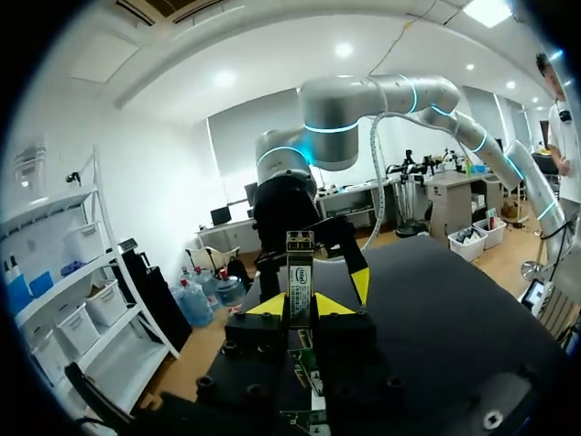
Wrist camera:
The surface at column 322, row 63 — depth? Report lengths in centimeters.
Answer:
199.2
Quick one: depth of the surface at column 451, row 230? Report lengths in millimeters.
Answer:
1471
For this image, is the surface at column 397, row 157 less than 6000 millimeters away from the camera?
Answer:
yes
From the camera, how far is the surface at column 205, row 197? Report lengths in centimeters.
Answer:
309.7
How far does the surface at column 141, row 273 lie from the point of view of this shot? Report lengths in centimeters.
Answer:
121.1
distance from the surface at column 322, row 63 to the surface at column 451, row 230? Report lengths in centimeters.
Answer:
261.8
